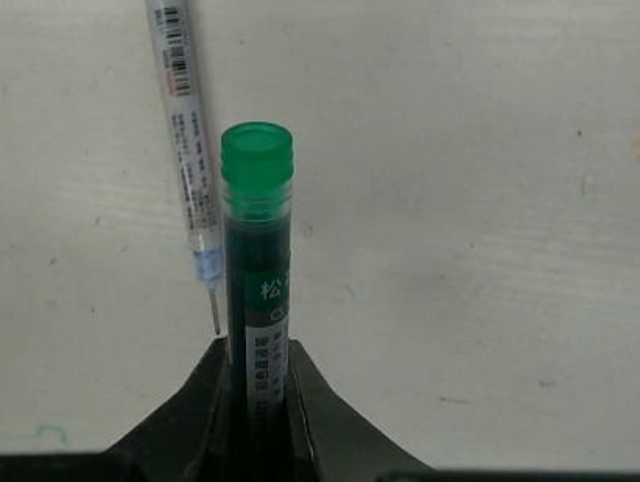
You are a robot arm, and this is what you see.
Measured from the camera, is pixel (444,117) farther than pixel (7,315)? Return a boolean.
false
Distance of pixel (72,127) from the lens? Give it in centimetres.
20.9
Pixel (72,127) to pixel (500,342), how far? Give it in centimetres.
16.8
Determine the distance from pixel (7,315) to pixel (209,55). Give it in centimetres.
13.6
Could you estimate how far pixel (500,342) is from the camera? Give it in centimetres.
21.8
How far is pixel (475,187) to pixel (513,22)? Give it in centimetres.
5.0
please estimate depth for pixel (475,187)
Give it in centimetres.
20.1
